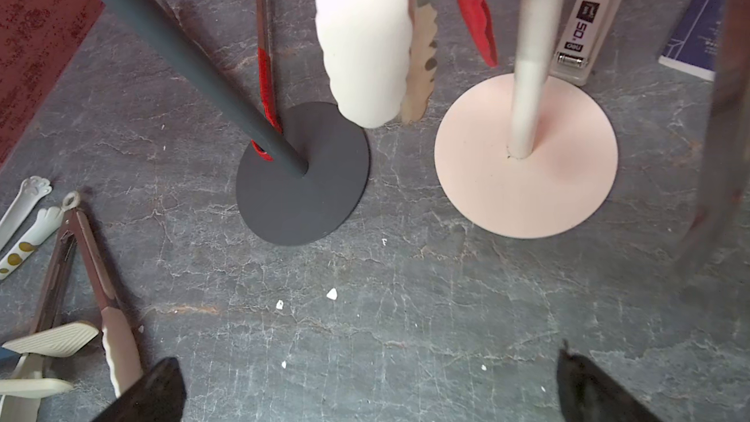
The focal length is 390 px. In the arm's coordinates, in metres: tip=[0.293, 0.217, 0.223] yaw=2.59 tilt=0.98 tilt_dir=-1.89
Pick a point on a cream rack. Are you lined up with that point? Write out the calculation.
Cream rack: at (535, 6)
Where the gripper would land, going straight down: (462, 380)
Gap right in the picture ~ 0.065 m
Gap up in the picture ~ 0.141 m
Picture right, in the arm's axes = (cos(yaw), sin(yaw)) = (cos(2.59), sin(2.59)) = (-0.852, 0.524)
Picture up, in the arm's axes = (-sin(yaw), cos(yaw)) = (-0.524, -0.852)
Move = gap right * picture right + gap up * picture up = 0.065 * (-0.852, 0.524) + 0.141 * (-0.524, -0.852) = (-0.129, -0.086) m
New position = tip + move = (0.293, 0.217) + (-0.129, -0.086) = (0.164, 0.131) m
Distance to move = sqrt((-0.129)**2 + (-0.086)**2) = 0.155 m
Lined up (within 0.02 m)? 0.155 >= 0.02, so no
